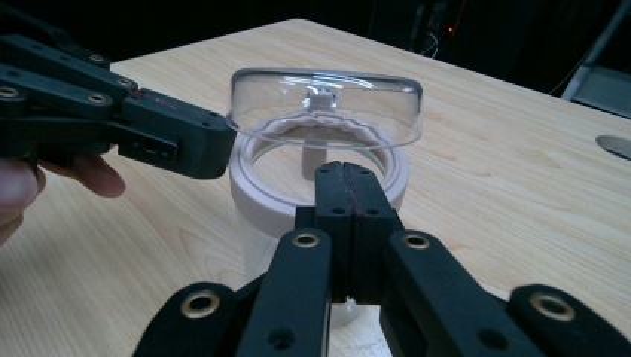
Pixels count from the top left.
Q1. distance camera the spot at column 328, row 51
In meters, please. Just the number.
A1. 0.509

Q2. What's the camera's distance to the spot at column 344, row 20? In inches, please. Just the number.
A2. 54.1

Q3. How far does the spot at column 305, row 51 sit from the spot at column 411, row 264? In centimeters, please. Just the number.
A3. 49.1

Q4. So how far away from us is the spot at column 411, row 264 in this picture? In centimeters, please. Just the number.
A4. 6.4

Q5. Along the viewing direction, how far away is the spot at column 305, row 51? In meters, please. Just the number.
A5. 0.504

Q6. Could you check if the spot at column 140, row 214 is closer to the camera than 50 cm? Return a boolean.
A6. true

